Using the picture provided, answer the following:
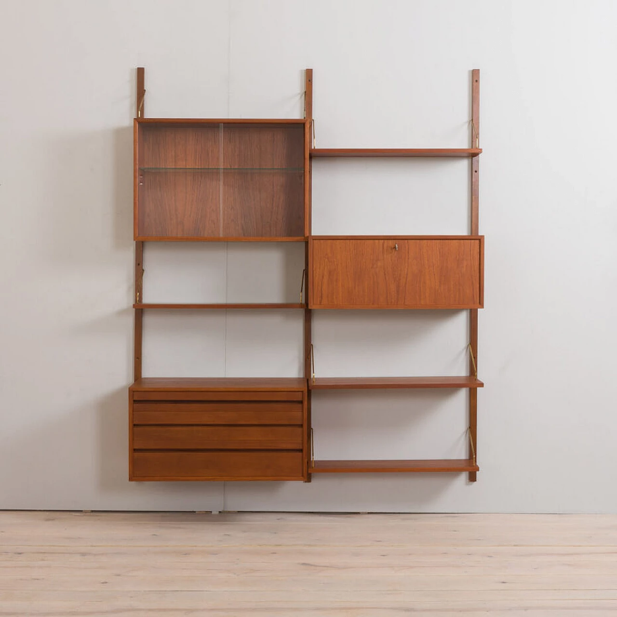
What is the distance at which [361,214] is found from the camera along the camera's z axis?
106 inches

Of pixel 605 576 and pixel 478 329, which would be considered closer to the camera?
pixel 605 576

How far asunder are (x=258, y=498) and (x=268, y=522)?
142 mm

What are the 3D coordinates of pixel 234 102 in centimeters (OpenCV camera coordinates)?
(-34, -95, 266)

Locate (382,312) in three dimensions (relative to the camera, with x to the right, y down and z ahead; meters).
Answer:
(0.35, 0.02, 2.72)

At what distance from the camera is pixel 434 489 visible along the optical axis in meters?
2.75

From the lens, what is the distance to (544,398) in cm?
275

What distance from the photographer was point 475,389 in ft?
8.93

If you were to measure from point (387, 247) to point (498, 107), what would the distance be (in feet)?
2.97

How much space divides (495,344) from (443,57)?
4.48 feet

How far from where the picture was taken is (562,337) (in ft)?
9.01

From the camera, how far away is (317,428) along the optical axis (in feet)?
8.97

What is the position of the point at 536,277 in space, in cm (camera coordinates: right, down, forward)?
(108, -14, 273)

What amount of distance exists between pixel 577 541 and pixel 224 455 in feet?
5.05

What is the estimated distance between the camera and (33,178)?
2.69 meters

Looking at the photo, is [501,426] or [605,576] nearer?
[605,576]

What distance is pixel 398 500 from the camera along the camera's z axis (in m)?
2.75

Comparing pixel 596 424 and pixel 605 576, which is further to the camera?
pixel 596 424

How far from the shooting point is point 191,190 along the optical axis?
2578 millimetres

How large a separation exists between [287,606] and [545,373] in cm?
160

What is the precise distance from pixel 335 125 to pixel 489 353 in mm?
1291
